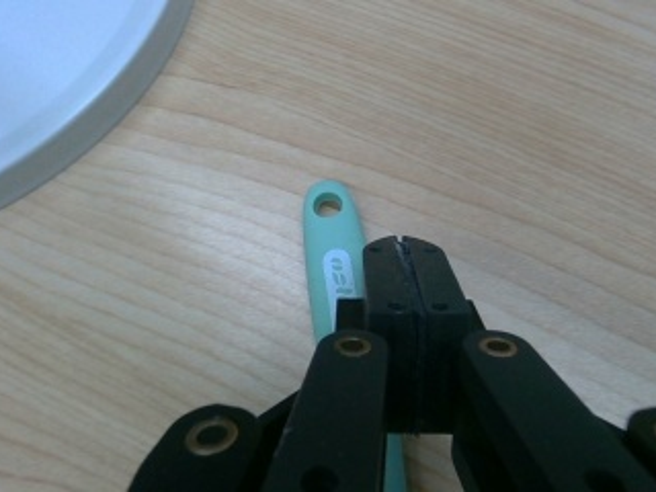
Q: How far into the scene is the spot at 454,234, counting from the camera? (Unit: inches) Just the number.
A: 4.8
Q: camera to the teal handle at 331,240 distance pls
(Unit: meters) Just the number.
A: 0.099
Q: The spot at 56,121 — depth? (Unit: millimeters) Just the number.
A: 139
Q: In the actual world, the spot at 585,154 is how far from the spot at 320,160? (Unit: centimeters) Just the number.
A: 7.9
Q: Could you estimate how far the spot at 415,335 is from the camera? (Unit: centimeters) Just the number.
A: 7.5
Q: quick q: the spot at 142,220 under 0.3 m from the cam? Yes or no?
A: Yes.
